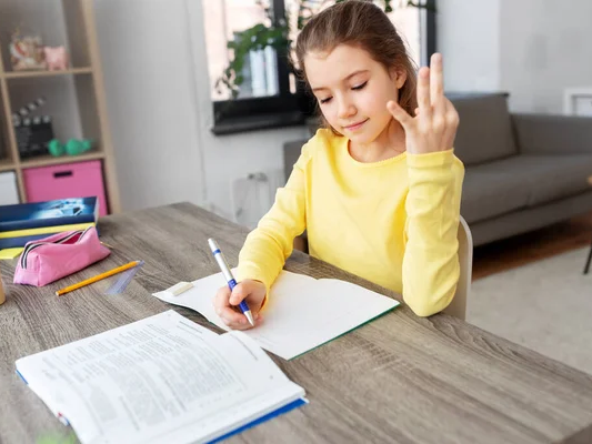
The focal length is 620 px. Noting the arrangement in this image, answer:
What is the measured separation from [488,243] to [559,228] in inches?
24.4

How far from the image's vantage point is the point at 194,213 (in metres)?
1.50

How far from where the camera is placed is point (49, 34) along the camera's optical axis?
2.75 meters

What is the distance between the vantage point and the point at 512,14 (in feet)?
12.1

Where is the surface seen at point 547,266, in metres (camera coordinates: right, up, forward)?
(1.13, -0.20, 2.79)

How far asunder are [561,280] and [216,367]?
2.28 metres

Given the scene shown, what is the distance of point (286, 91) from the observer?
3476mm

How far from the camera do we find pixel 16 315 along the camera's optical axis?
3.09 feet

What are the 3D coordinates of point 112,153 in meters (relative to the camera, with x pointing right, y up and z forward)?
(-0.78, 0.29, 2.60)

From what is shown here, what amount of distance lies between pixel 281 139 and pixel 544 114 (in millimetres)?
1475

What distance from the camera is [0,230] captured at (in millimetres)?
1284

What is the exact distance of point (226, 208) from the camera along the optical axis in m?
3.35

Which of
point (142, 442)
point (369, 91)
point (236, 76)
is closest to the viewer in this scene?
point (142, 442)

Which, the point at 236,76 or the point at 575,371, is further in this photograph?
the point at 236,76

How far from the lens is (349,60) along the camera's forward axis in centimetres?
100

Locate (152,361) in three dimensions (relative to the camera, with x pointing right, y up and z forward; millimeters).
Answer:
(-166, -161, 713)

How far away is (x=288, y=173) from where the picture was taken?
128 inches

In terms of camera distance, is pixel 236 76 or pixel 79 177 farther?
pixel 236 76

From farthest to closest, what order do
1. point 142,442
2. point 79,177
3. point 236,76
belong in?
point 236,76 > point 79,177 > point 142,442

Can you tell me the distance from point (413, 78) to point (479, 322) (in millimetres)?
1361

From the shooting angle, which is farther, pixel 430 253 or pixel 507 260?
pixel 507 260

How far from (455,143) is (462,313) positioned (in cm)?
237

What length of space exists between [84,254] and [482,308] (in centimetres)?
169
